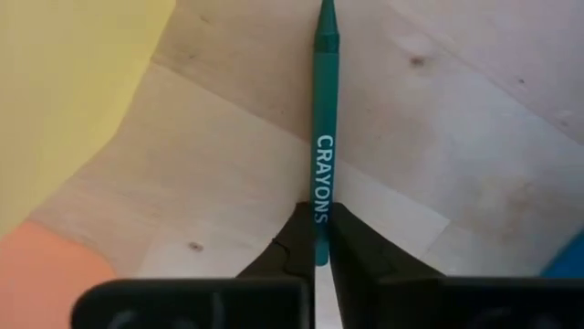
Prompt: Tell me how far it is between the green crayon at column 323, row 137 and the surface at column 439, row 70.
1: 2.1 centimeters 2: 1.2 centimeters 3: 3.8 centimeters 4: 6.8 centimeters
Response: 3: 3.8 centimeters

Prompt: From where this photo was taken, how far away is the green crayon at column 323, row 137?
1: 8.7 centimeters 2: 1.8 centimeters 3: 4.0 centimeters 4: 0.8 centimeters
Response: 1: 8.7 centimeters

Prompt: How far does the surface at column 439, row 70 lie from the point of view of this shot?
1: 49.9 centimeters 2: 27.5 centimeters 3: 8.3 centimeters 4: 15.1 centimeters
Response: 3: 8.3 centimeters

Prompt: So how far away from us is the surface at column 485, row 242 in this picture?
1: 4.6 centimeters 2: 6.9 centimeters 3: 10.5 centimeters 4: 3.0 centimeters
Response: 3: 10.5 centimeters

